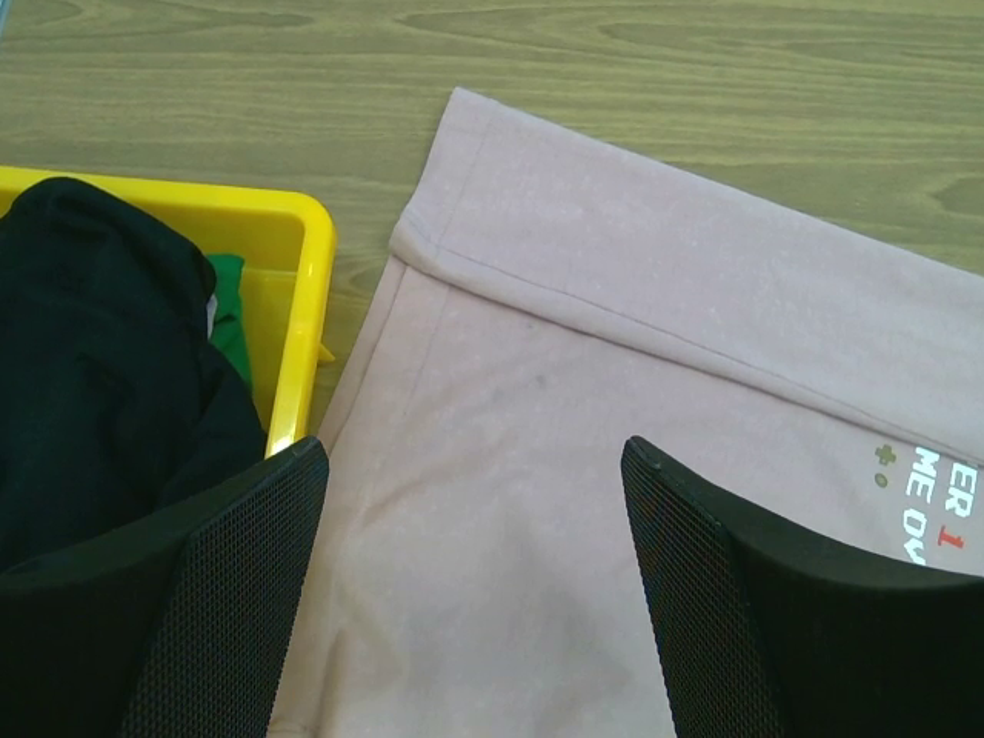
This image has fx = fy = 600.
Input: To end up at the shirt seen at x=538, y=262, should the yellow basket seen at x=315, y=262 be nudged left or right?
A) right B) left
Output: A
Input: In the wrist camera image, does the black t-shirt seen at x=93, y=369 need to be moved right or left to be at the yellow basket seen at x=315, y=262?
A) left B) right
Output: B
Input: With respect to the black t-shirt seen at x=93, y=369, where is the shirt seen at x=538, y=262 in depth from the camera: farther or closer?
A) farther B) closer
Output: A
